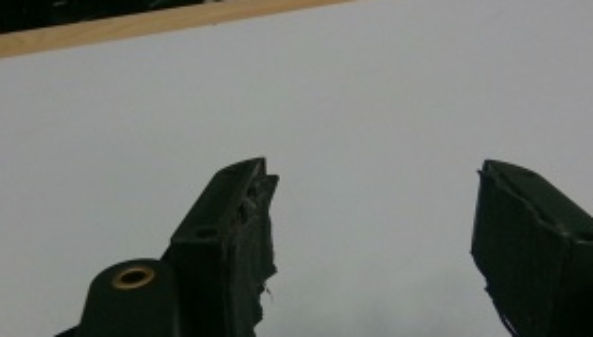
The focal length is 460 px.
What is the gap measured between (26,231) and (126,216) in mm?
46

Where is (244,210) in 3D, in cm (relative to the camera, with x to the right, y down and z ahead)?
(-1.0, 0.8, 8.7)

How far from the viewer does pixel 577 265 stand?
2.76 inches

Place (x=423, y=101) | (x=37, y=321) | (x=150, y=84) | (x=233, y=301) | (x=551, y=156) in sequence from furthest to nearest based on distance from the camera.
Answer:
(x=150, y=84), (x=423, y=101), (x=551, y=156), (x=37, y=321), (x=233, y=301)

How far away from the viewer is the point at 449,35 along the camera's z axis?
365 mm

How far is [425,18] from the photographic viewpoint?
15.42 inches

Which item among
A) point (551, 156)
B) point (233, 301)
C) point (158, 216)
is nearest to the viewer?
point (233, 301)

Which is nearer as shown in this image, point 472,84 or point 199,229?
point 199,229

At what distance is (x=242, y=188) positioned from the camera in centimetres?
9.2

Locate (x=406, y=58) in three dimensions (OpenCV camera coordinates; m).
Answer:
(0.081, -0.081, 0.338)

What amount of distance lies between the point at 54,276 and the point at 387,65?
0.244m

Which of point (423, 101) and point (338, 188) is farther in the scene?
point (423, 101)

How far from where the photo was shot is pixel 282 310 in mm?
186

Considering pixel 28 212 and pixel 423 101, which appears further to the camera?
pixel 423 101

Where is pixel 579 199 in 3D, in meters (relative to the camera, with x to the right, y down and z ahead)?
(0.144, 0.016, 0.224)

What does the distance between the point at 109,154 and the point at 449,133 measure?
0.195m

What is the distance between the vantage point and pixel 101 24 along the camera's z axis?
0.445 metres

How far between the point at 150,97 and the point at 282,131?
97 mm

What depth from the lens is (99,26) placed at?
1.449 ft

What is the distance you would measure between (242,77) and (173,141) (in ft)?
0.258

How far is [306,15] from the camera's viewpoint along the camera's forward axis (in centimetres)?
40.1

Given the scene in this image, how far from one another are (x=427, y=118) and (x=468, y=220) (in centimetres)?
8.6

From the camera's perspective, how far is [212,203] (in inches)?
3.43
